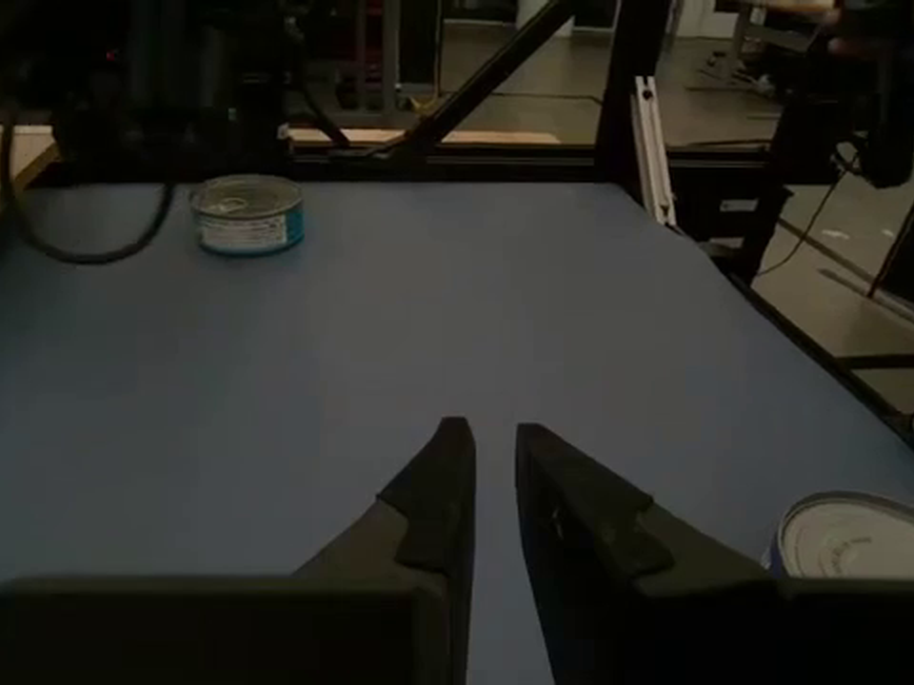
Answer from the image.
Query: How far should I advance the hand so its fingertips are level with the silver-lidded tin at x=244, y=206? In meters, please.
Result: 0.368 meters
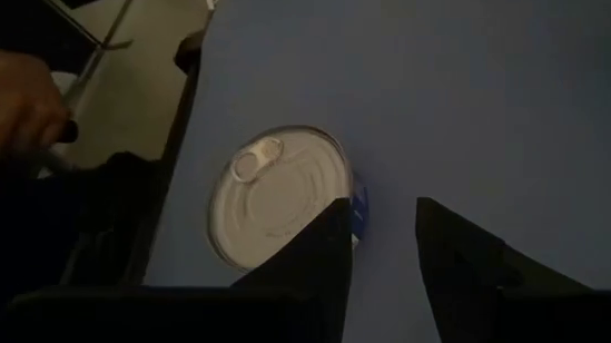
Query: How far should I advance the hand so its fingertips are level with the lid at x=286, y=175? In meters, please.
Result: 0.082 meters
